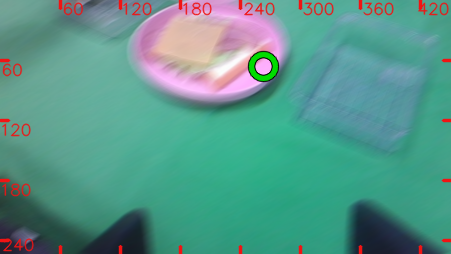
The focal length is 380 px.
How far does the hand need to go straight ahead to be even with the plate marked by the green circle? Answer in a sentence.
The approach-axis offset between the TCP and the plate marked by the green circle is 0.414 m.
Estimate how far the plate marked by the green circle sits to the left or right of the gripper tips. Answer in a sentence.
The TCP must translate sideways to align with the plate marked by the green circle, by 0.035 m right.
